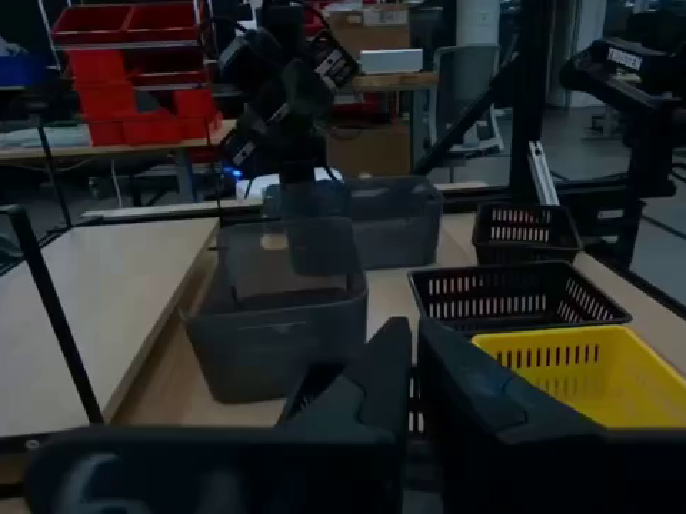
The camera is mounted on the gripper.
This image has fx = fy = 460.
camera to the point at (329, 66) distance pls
approx. 0.51 meters
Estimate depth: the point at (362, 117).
approx. 2.50 meters
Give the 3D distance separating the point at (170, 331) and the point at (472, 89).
approx. 2.84 meters
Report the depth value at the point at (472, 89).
approx. 2.87 meters
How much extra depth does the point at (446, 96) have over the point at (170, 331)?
approx. 2.43 meters
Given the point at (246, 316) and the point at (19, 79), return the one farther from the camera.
the point at (19, 79)
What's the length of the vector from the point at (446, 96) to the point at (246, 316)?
approx. 2.87 meters
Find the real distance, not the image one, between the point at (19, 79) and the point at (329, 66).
approx. 3.38 meters
